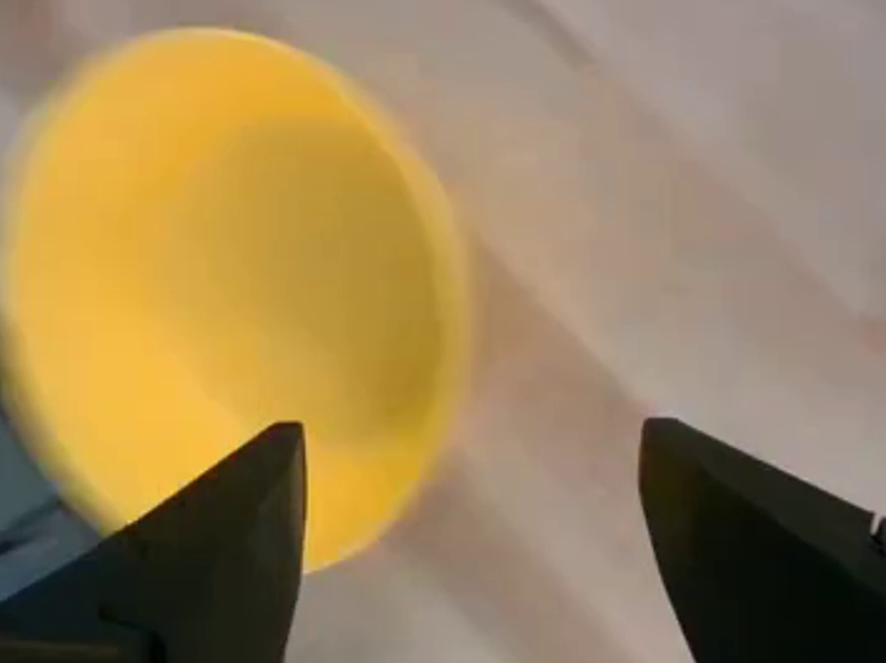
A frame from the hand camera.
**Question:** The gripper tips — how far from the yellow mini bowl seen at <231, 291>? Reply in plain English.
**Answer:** About 13 centimeters from the yellow mini bowl seen at <231, 291>.

